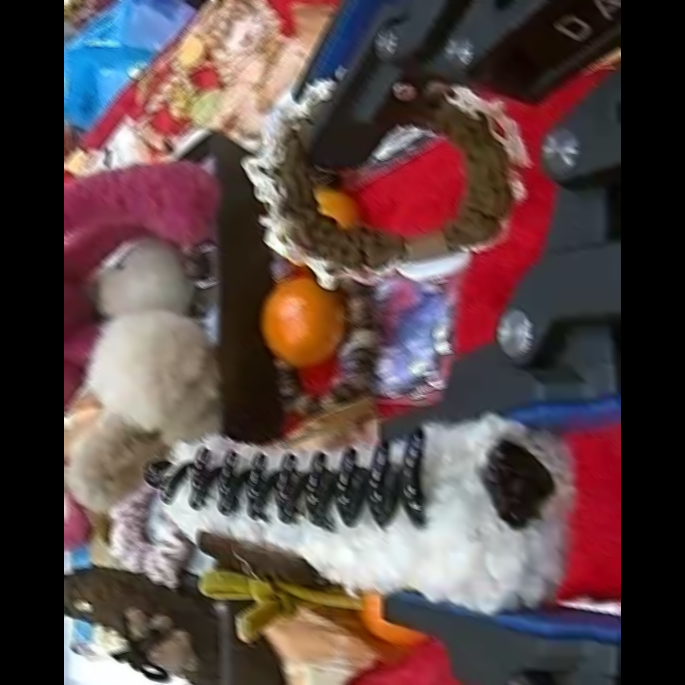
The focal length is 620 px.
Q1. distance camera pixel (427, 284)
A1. 260 millimeters.

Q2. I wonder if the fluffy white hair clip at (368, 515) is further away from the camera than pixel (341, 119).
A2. No.

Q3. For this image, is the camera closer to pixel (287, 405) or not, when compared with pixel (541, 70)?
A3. No.

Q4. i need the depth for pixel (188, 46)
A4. 450 millimeters.

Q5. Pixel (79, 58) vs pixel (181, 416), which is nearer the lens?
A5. Pixel (181, 416).

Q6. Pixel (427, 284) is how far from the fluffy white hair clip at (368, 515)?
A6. 169 millimeters.

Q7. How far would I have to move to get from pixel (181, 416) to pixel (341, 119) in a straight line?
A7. 156 millimeters.

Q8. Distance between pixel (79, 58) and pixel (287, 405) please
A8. 431 millimeters.

